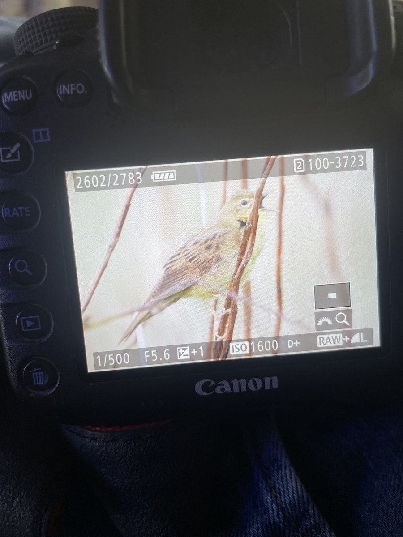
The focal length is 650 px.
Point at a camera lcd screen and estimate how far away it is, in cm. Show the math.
Location: (203, 247)
Edges: (76, 271), (375, 245)
Size in pixels = √((375 - 76)² + (271 - 245)²) = 300 px
True size ≈ 6.2 cm
Distance from the camera = focal length · true size / size in pixels = 650 · 6.2 / 300 = 13.4 cm
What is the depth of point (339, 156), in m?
0.133
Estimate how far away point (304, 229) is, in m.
0.134
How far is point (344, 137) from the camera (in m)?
0.133
